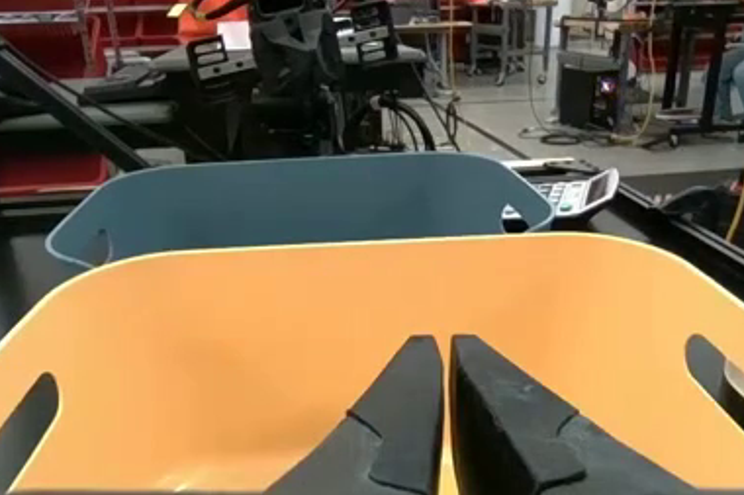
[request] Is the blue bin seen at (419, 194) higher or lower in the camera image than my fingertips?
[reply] Higher.
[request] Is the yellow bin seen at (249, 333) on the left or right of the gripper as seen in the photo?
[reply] Left.
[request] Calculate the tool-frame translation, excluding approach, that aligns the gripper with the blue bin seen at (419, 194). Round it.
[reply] Right by 3 centimetres / down by 8 centimetres.
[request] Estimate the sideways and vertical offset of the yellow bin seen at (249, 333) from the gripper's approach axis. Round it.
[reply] Left by 7 centimetres / down by 9 centimetres.
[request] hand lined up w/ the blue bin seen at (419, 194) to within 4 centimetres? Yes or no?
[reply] No.
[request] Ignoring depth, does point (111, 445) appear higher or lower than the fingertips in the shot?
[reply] Lower.
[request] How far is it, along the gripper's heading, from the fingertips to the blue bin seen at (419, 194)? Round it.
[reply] 39 centimetres.
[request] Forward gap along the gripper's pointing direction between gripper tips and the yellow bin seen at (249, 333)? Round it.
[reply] 19 centimetres.
